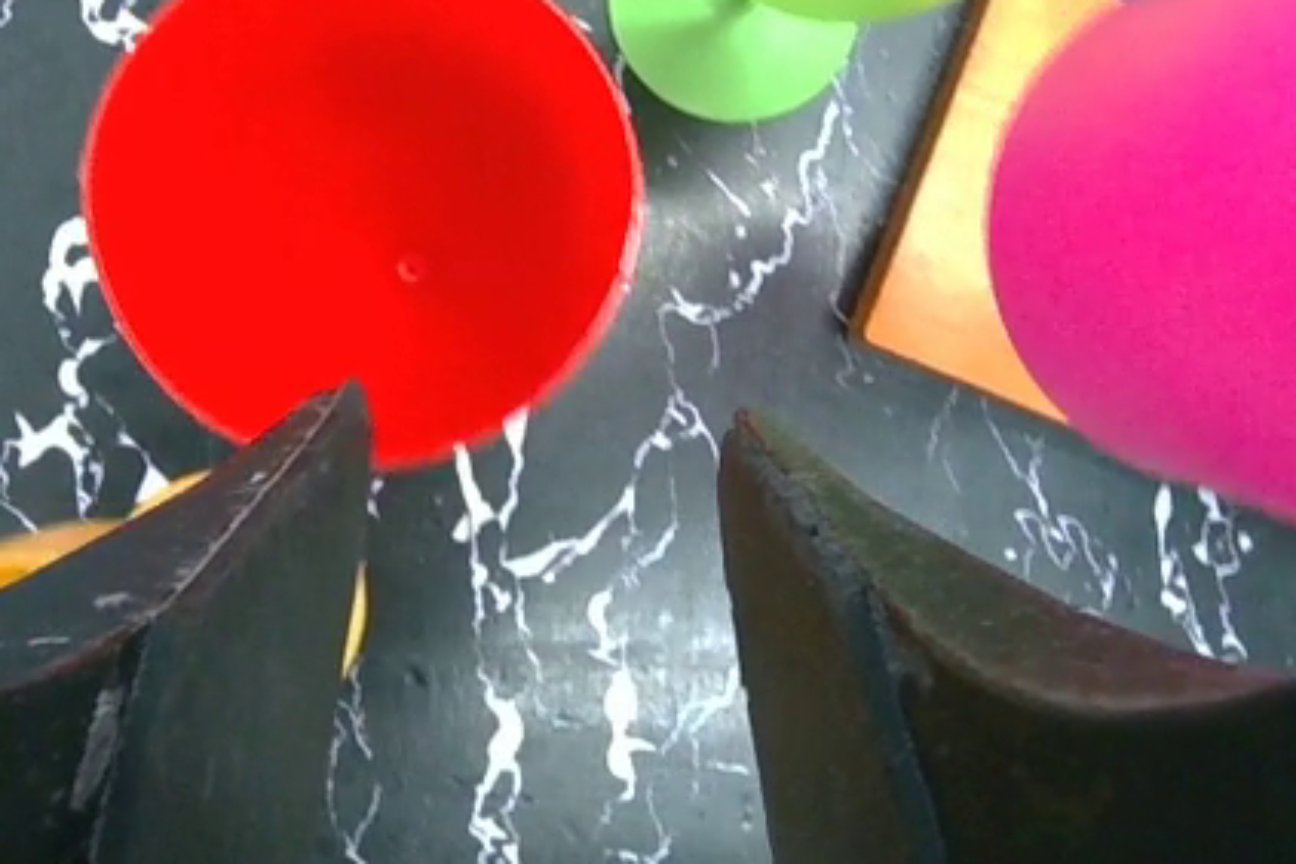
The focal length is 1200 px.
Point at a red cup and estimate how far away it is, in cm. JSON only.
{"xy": [363, 170], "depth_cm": 25.3}
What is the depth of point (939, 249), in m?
0.333
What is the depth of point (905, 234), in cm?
33.3
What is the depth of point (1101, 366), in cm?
16.2
